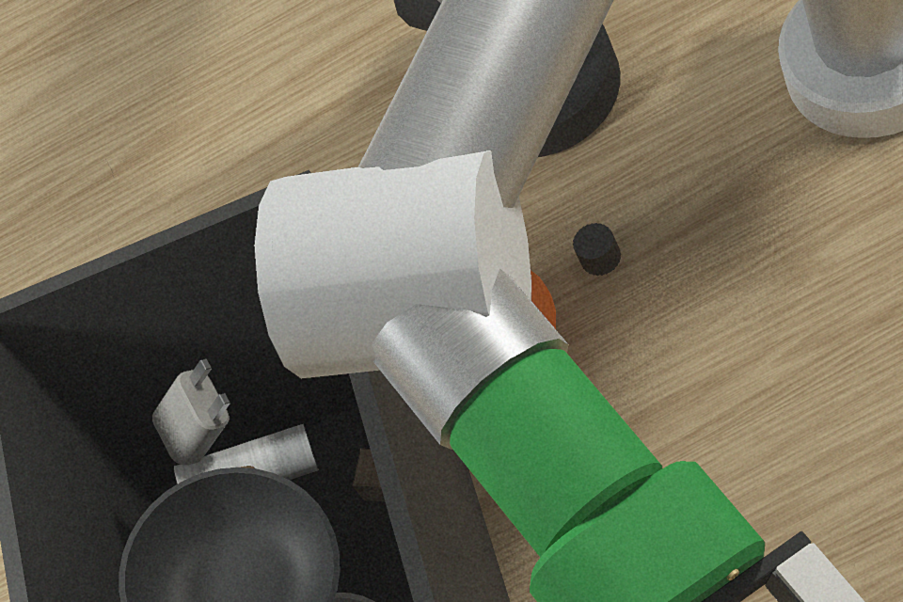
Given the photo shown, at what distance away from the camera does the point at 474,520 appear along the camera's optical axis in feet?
3.852

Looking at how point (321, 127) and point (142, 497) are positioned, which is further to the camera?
point (321, 127)

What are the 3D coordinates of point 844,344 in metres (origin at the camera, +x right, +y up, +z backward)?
(0.223, -0.025, -1.201)

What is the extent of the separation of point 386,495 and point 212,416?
0.157 m

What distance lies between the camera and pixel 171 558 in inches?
41.87

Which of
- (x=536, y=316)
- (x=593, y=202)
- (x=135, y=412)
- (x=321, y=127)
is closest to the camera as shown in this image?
(x=536, y=316)

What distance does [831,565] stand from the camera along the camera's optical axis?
77.9cm

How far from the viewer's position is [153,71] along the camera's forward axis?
146.2 cm

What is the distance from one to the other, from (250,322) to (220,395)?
0.085 meters

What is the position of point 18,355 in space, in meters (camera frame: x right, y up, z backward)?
(-0.234, -0.029, -1.143)

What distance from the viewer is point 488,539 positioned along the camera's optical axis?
1199mm

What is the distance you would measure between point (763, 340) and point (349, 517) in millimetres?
262

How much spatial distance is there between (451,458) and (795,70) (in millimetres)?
315

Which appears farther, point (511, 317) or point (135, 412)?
point (135, 412)

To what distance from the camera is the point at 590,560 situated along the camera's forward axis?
75.7 centimetres

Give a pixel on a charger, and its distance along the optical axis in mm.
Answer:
(191, 415), 1108 mm

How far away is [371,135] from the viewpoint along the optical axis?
1377 millimetres

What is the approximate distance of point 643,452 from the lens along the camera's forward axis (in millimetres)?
781
